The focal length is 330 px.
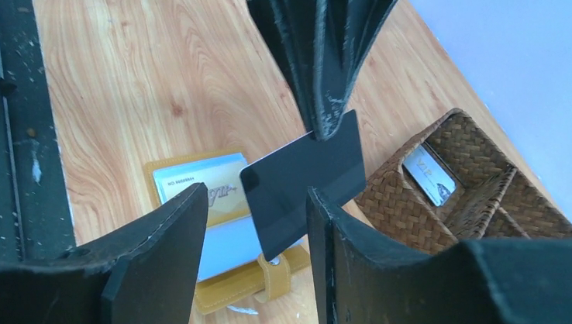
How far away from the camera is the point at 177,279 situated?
99 millimetres

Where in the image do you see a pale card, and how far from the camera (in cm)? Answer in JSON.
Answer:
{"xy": [427, 174], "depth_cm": 46.3}

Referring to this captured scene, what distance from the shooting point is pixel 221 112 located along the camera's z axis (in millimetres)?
376

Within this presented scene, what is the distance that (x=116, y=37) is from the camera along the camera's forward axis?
363mm

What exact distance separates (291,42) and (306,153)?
0.182 feet

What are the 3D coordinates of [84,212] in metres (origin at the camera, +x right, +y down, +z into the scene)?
(-0.167, 0.042, 0.268)

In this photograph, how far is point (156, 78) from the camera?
1.182 ft

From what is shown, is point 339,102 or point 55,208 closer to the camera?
point 339,102

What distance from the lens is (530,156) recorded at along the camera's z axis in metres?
0.613

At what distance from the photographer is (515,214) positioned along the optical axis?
46.9 cm

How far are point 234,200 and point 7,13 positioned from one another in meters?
0.309

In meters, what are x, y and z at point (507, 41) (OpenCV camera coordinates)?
(0.398, -0.218, 0.610)

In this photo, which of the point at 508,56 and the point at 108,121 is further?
the point at 508,56

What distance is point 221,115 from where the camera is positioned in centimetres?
37.5

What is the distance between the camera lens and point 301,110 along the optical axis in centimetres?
17.4

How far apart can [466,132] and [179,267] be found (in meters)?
0.460

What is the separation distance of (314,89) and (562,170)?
0.619 m

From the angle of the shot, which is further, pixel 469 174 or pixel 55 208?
pixel 469 174
